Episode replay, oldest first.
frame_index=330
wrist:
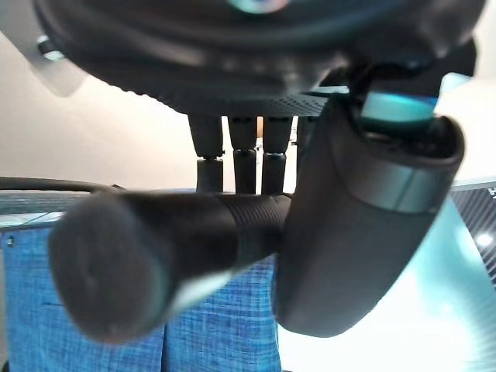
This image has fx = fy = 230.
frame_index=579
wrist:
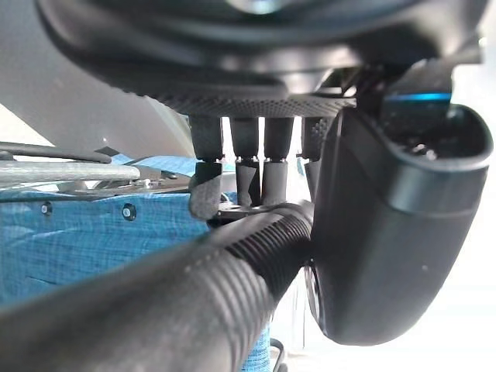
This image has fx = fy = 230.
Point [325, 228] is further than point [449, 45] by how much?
1.0 in
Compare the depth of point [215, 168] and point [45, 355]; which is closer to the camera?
point [45, 355]
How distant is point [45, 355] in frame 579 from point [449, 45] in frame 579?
3.5 in
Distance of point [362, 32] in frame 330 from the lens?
1.6 in
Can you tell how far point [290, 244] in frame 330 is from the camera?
2.4 in
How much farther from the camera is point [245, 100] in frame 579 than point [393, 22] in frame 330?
1.3 in
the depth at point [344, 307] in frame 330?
2.5 in
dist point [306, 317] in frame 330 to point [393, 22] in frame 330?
2.8 in
